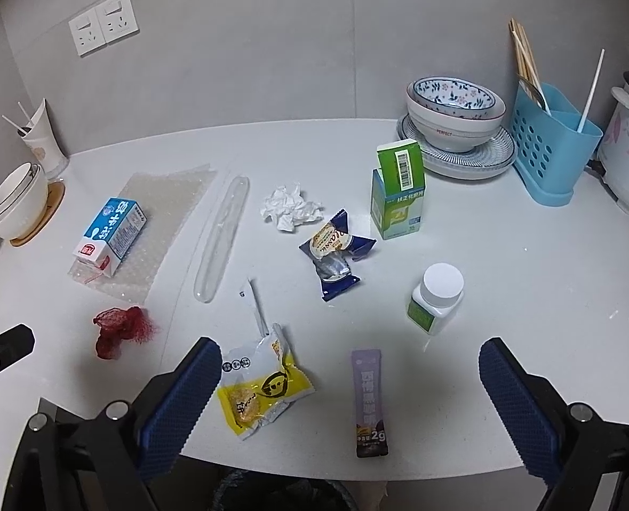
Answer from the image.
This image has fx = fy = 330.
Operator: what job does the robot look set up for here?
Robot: Probably clearing rubbish off the table
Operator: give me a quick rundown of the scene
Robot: A white table against a grey tiled wall has empty-looking packaging, crumpled paper, small cartons and a white bottle scattered across it. Stacked bowls and a holder with chopsticks sit at the back right, with more bowls and a cup at the left. Two dark gripper pads reach in from the bottom edge.
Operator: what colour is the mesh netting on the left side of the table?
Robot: Dark red
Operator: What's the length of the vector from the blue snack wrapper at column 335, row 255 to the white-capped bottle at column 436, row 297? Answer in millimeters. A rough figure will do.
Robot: 116
